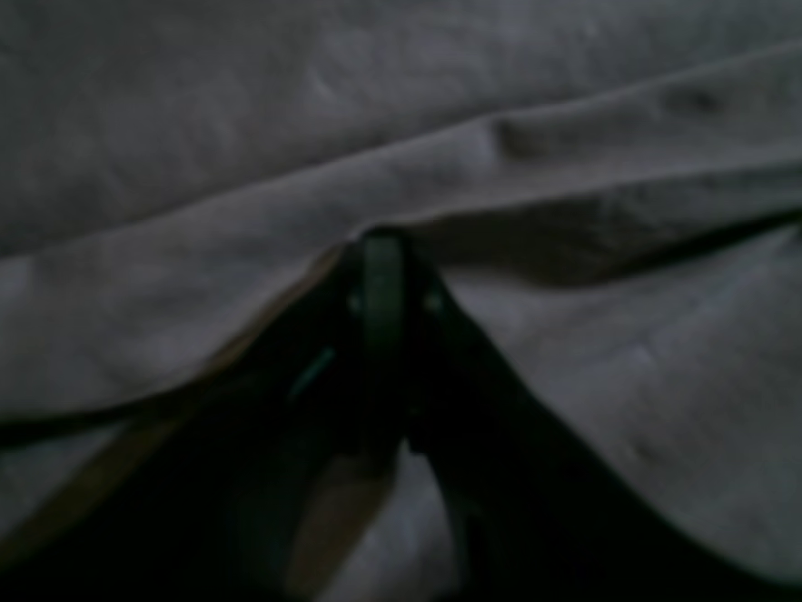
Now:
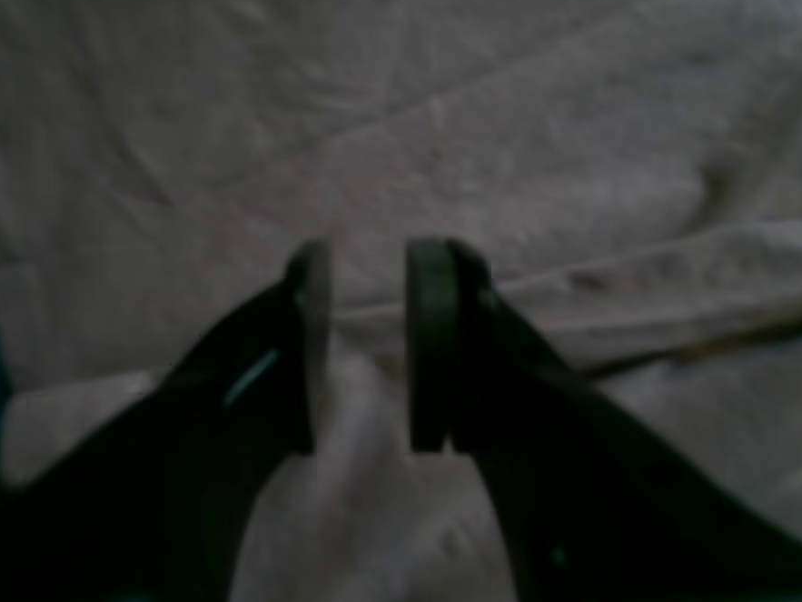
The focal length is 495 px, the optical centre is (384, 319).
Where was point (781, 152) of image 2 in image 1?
out of view
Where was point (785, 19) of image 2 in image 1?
out of view
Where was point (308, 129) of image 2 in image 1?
out of view
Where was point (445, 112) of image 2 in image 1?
out of view
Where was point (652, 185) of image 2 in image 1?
out of view
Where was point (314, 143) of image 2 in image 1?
out of view
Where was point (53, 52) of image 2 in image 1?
out of view
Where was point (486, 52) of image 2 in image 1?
out of view
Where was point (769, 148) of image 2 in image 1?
out of view
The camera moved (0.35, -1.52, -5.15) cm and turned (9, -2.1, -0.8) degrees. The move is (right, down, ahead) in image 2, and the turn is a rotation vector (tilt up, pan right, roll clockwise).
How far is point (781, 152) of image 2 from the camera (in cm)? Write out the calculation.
In image 1: out of view, so can't triangulate
Estimated depth ≈ 16.8 cm
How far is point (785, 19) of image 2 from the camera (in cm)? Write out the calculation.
In image 1: out of view, so can't triangulate
Estimated depth ≈ 16.9 cm
